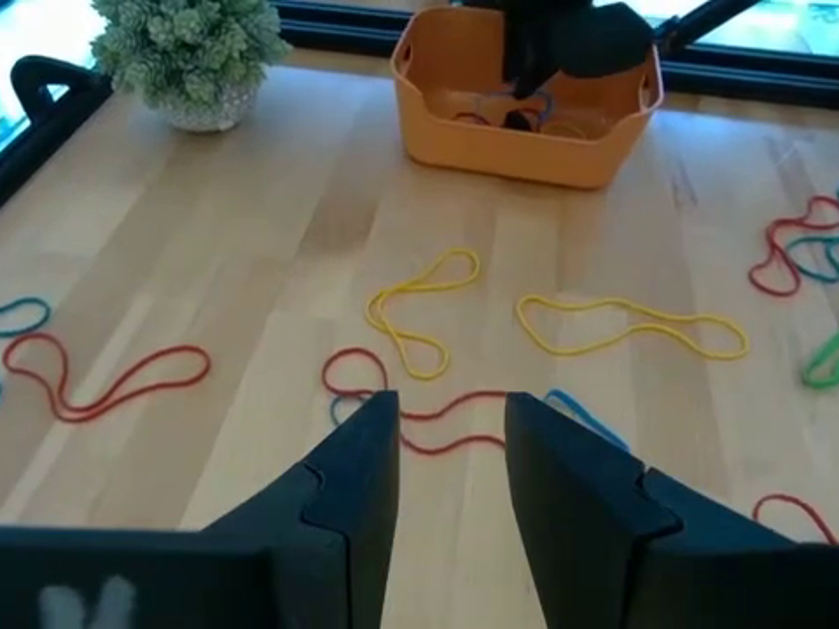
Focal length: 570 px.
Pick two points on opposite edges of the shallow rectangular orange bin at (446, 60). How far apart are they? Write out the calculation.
Actual size ≈ 18.7 cm
Edge pixels: (394, 76), (650, 117)
Size in pixels = √((650 − 394)² + (117 − 76)²) = 259 px
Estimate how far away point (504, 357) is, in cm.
35.6
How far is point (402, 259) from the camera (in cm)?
40.9
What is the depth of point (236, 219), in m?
0.434
